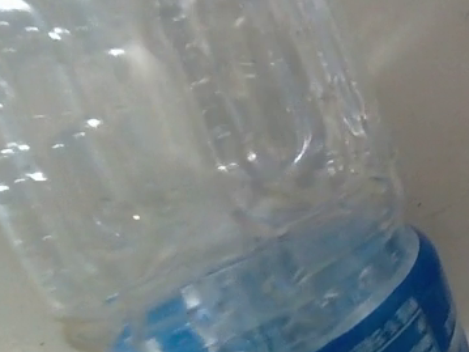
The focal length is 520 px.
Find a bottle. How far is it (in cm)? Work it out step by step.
Position in the image: (137, 55)
Edges: (32, 270), (385, 137)
Span in the image = √((385 − 32)² + (270 − 137)²) = 377 px
Actual span ≈ 9.0 cm
Distance = focal length × actual span ÷ span in the image = 520 × 9.0 ÷ 377 = 12.4 cm
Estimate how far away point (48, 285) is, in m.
0.12
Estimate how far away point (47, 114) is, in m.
0.12
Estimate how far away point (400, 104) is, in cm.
11.9
